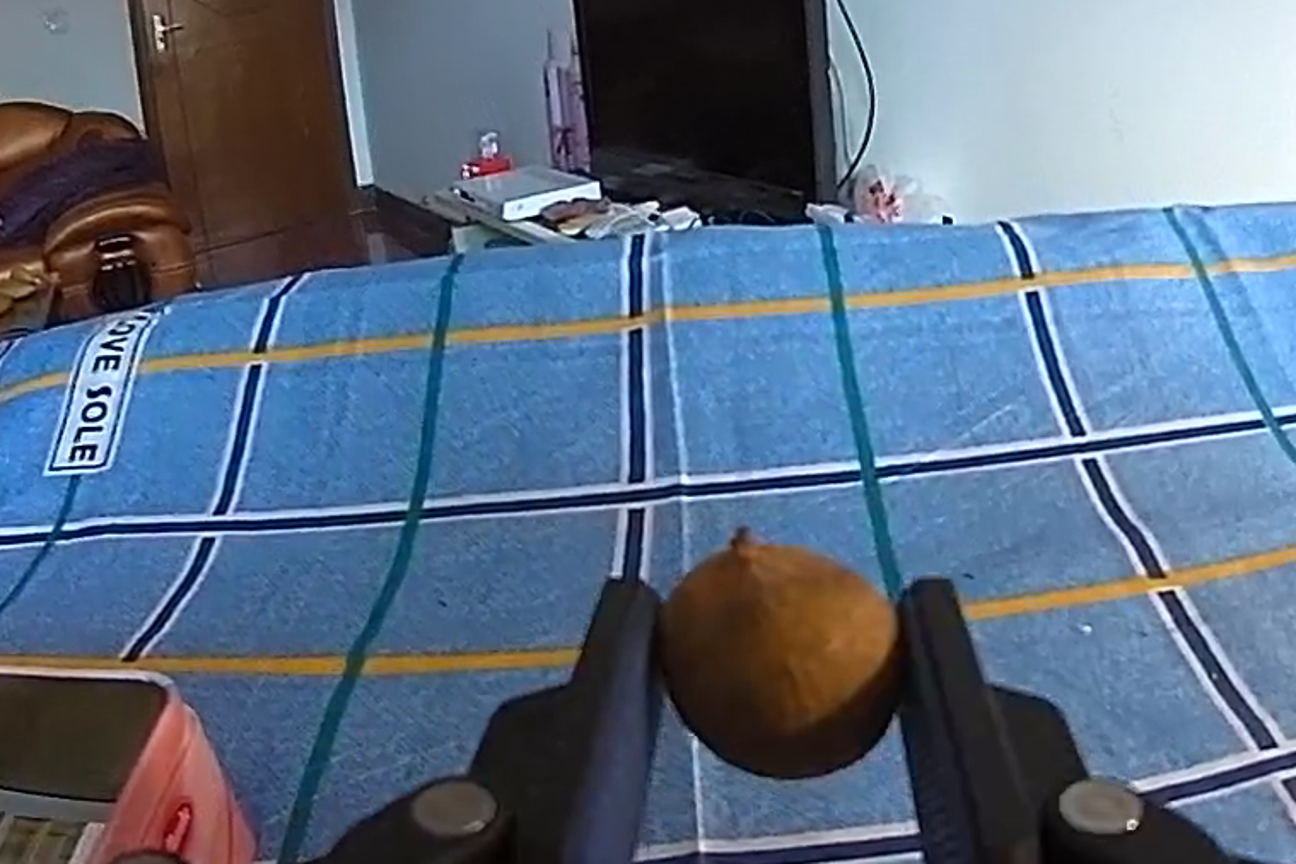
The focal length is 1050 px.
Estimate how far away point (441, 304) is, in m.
0.403
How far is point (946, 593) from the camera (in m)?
0.114
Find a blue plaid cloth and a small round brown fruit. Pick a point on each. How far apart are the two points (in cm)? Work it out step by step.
Blue plaid cloth: pixel (979, 410), depth ≈ 37.3 cm
Small round brown fruit: pixel (782, 675), depth ≈ 10.4 cm
Difference in the image plane ≈ 7.4 cm
Depth difference = 37.3 - 10.4 = 26.9 cm
Total distance = √(difference in the image plane² + depth difference²) = √(7.4² + 26.9²) = 27.9 cm
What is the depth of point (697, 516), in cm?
33.8
